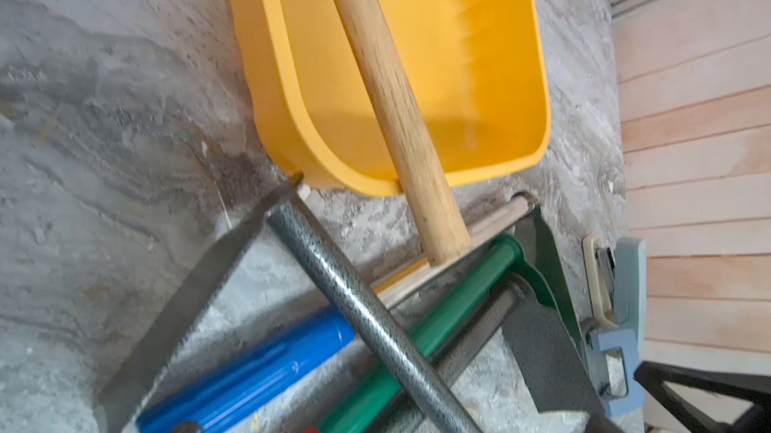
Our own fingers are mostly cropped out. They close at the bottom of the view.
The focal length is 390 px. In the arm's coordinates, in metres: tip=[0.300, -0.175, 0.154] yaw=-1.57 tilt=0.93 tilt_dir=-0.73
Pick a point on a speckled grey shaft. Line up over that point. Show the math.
Speckled grey shaft: at (291, 219)
Where the gripper would land: (207, 355)
Error right in the image: about 0.019 m
Error up in the image: about 0.063 m
Image right, in the arm's axes = (cos(yaw), sin(yaw)) = (cos(-1.57), sin(-1.57)) = (0.001, -1.000)
Image up, in the arm's axes = (-sin(yaw), cos(yaw)) = (1.000, 0.001)
Move = error right * image right + error up * image up = 0.019 * (0.001, -1.000) + 0.063 * (1.000, 0.001) = (0.063, -0.019) m
Goal = tip + move = (0.300, -0.175) + (0.063, -0.019) = (0.363, -0.194) m
Distance to move = sqrt(0.063^2 + (-0.019)^2) = 0.066 m
Lined up already (within 0.02 m)? 0.066 >= 0.02, so no
